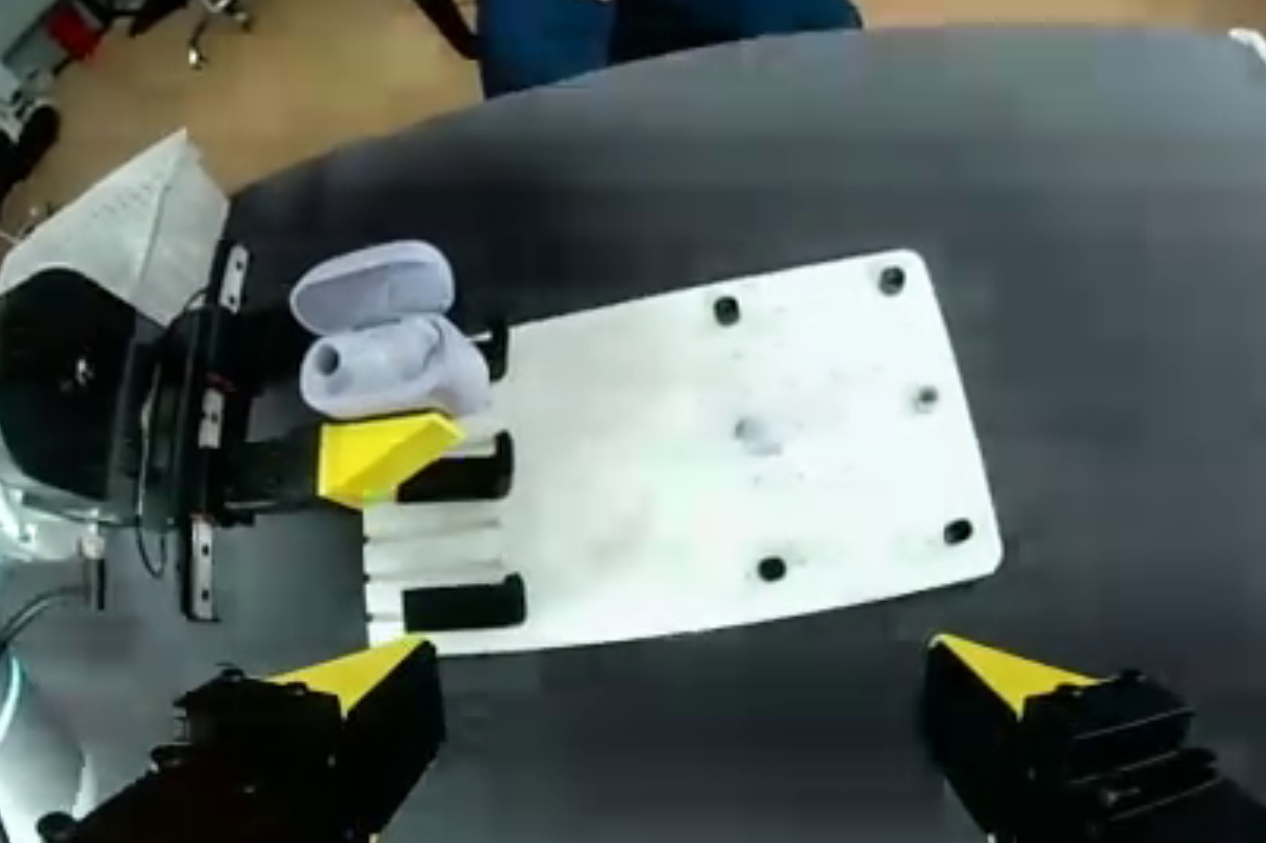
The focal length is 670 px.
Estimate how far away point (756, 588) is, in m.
0.275
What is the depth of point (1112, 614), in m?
0.253
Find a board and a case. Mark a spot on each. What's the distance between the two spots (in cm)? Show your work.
Board: at (743, 490), depth ≈ 28.9 cm
Case: at (389, 339), depth ≈ 16.0 cm
Offset in the image plane ≈ 11.1 cm
Depth offset = 28.9 − 16.0 = 12.9 cm
Total distance = √(offset in the image plane² + depth offset²) = √(11.1² + 12.9²) = 17.0 cm
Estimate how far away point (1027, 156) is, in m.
0.332
